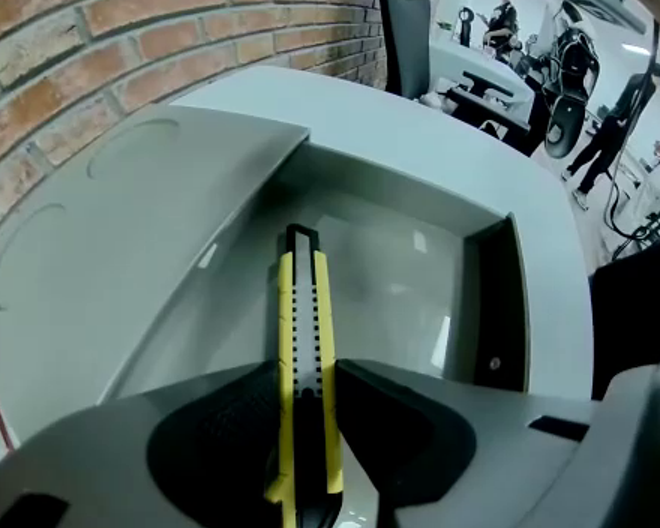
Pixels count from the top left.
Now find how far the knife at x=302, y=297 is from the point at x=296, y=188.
The point at x=296, y=188 and the knife at x=302, y=297 are 4.0 inches apart.
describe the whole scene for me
A gripper with black fingertips is holding a yellow and black utility knife upright in view, over an open, empty-looking compartment in a white table. A brick wall runs along the upper left. In the upper right there's a bright room with equipment, cables and people in dark clothes.
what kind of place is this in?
It's a bright indoor workspace with a brick wall and a lot of equipment around.
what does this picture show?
A wrist-camera view of a gripper holding a yellow and black box cutter over an open recess in a white surface.
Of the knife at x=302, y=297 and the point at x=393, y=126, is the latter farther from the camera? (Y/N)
Y.
